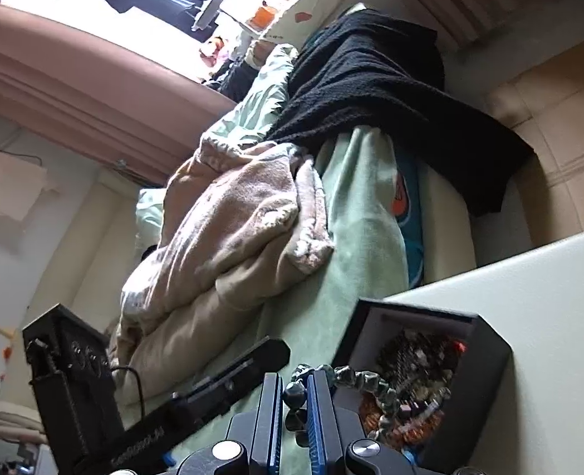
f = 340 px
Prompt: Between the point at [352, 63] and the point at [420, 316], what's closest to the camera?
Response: the point at [420, 316]

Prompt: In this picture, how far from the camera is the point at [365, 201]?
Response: Depth: 451 mm.

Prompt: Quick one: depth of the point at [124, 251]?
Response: 2110 mm.

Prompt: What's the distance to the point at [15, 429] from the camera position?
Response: The point at [15, 429] sits about 1232 mm away.

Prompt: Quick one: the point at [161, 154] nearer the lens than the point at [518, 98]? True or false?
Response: False.

